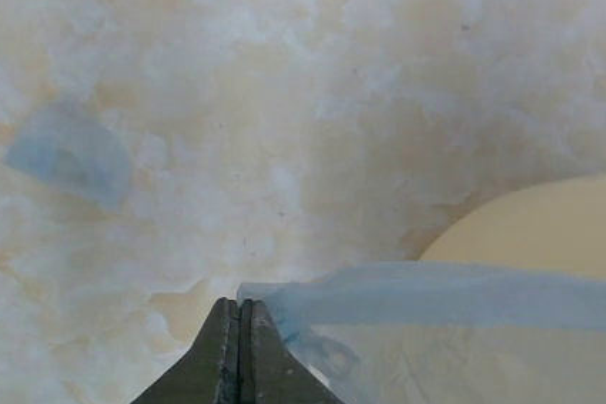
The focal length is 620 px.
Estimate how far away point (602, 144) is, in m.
0.331
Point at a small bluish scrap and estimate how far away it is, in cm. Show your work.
Pixel: (69, 152)
Edge pixels: (24, 126), (130, 176)
Size in the image = √((130 − 24)² + (176 − 126)²) = 117 px
Physical size ≈ 5.4 cm
Depth = focal length × physical size ÷ size in the image = 620 × 5.4 ÷ 117 = 28.6 cm
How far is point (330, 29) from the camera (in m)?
0.306
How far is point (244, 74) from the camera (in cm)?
30.1
